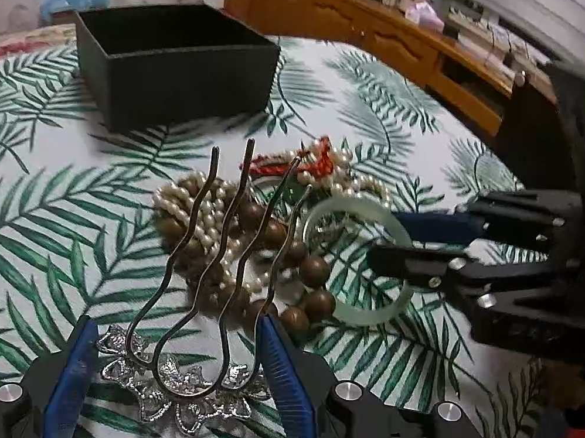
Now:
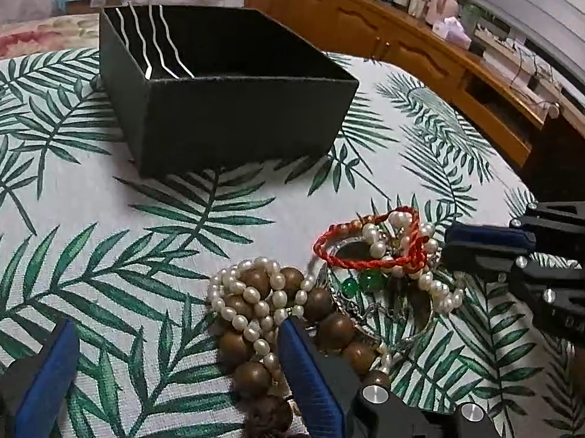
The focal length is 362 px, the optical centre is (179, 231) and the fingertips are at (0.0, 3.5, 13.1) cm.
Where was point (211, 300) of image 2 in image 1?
[154, 199]
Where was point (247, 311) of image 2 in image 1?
[180, 204]
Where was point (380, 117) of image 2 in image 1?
[322, 84]
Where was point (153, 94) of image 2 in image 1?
[111, 66]
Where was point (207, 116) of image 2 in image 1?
[153, 81]
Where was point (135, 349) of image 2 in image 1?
[99, 238]
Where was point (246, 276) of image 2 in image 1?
[182, 183]
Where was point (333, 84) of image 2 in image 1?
[256, 50]
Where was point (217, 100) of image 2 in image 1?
[162, 69]
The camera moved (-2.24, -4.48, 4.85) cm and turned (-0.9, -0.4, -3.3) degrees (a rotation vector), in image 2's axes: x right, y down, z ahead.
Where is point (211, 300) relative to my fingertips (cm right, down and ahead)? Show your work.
Same point in image 1: (154, 199)
Lens distortion: small
With the camera's turn undone = (154, 199) rotated by (0.9, 0.4, 3.3) degrees = (159, 192)
Shift in y = 192 - 300 = -108 px
Pixels from centre = 192 - 231 = -39 px
Depth = (focal length × move down - pixels from centre × move ahead) / shift = (362 × (-4.48) - (-39) × 4.85) / (-108) = (-1621.76 - (-189.15)) / (-108) = -1432.61 / (-108) = 13.3 cm
Right of the camera = (x - centre x) × depth / focal length = (211 - 179) × 13.3 / 362 = 1.2 cm
Down from the camera = (y - centre y) × depth / focal length = (300 - 231) × 13.3 / 362 = 2.5 cm
Offset = (right, down, depth) - fingertips = (1.2, 2.5, 13.3) - (0.0, 3.5, 13.1) = (1.2, -1.0, 0.2) cm
Would the fingertips close on that exact spot? yes
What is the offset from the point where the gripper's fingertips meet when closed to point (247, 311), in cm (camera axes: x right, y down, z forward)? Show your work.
Same point in image 1: (180, 204)
Lens distortion: small
With the camera's turn undone = (180, 204) rotated by (0.9, 0.4, 3.3) degrees = (184, 198)
Shift in y = 198 - 311 = -113 px
Pixels from centre = 198 - 231 = -33 px
Depth = (focal length × move down - pixels from centre × move ahead) / shift = (362 × (-4.48) - (-33) × 4.85) / (-113) = (-1621.76 - (-160.05)) / (-113) = -1461.71 / (-113) = 12.9 cm
Right of the camera = (x - centre x) × depth / focal length = (247 - 179) × 12.9 / 362 = 2.4 cm
Down from the camera = (y - centre y) × depth / focal length = (311 - 231) × 12.9 / 362 = 2.9 cm
Offset = (right, down, depth) - fingertips = (2.4, 2.9, 12.9) - (0.0, 3.5, 13.1) = (2.4, -0.6, -0.2) cm
Would the fingertips close on that exact spot? maybe
